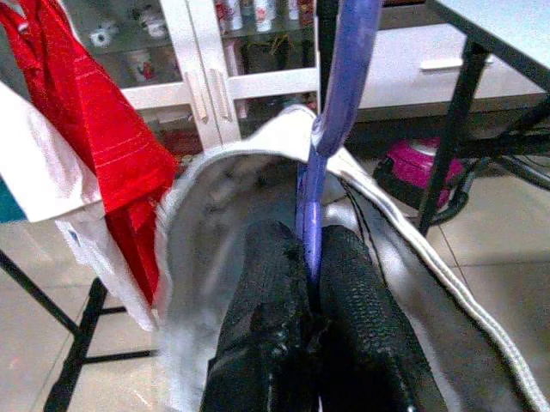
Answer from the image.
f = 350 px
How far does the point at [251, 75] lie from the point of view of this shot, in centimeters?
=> About 88.9 centimeters from the camera.
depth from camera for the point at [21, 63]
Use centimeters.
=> Approximately 43.1 centimeters.
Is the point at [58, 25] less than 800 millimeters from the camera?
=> yes
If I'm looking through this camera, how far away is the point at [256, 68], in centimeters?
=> Its depth is about 89.3 centimeters.
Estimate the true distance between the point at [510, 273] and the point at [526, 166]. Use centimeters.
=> ~40.4 centimeters
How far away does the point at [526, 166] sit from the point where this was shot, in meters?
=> It's roughly 1.078 meters from the lens.
